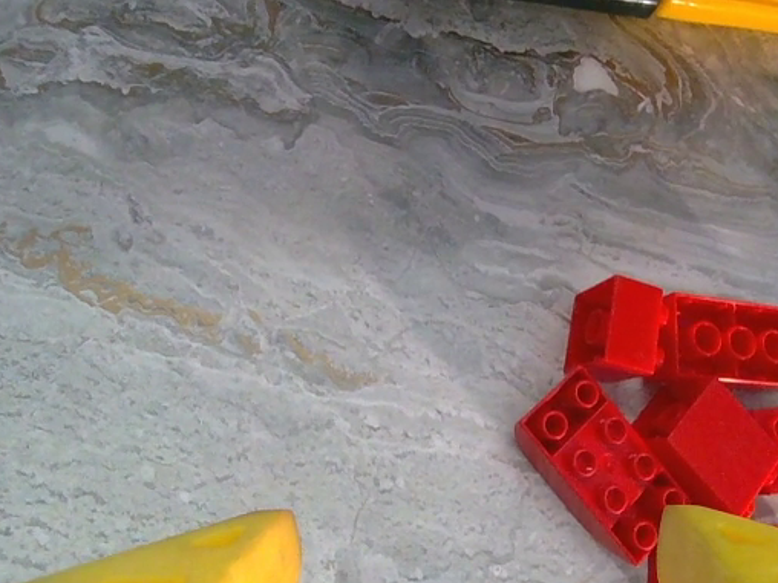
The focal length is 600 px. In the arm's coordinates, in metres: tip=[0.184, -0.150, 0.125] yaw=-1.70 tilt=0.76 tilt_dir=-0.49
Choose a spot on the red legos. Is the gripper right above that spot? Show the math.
Red legos: pixel (691, 409)
Where the gripper would land: (366, 506)
Offset right in the picture ≈ 0.104 m
Offset up in the picture ≈ 0.032 m
Picture right, in the arm's axes = (cos(yaw), sin(yaw)) = (cos(-1.70), sin(-1.70)) = (-0.129, -0.992)
Picture up, in the arm's axes = (-sin(yaw), cos(yaw)) = (0.992, -0.129)
Move = offset right × picture right + offset up × picture up = 0.104 × (-0.129, -0.992) + 0.032 × (0.992, -0.129) = (0.018, -0.107) m
New position = tip + move = (0.184, -0.150) + (0.018, -0.107) = (0.202, -0.257) m
Length of the move = √(0.018² + (-0.107)²) = 0.109 m
Lined up (within 0.02 m)? 0.109 ≥ 0.02, so no
